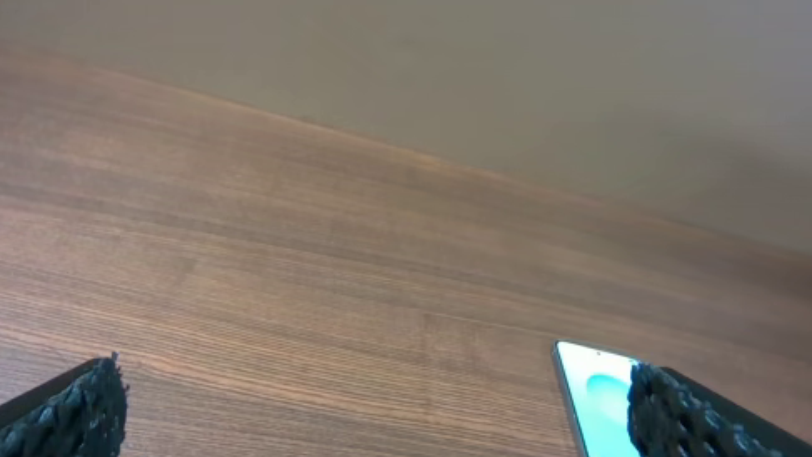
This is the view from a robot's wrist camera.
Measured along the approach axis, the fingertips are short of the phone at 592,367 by 0.219 m.
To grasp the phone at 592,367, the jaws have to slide right.
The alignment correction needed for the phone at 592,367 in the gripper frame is 0.145 m right and 0.202 m down.
